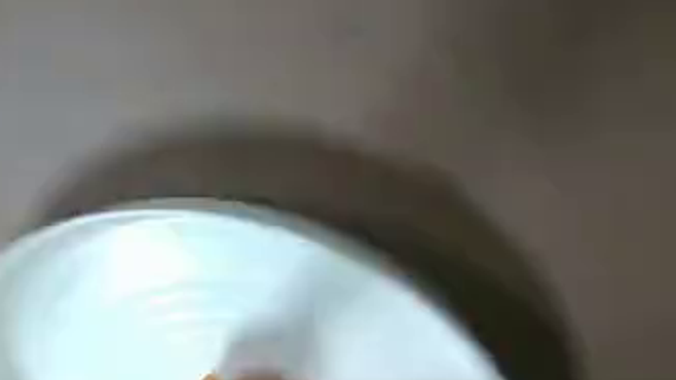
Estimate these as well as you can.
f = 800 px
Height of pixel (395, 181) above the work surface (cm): 0.0
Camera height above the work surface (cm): 17.4
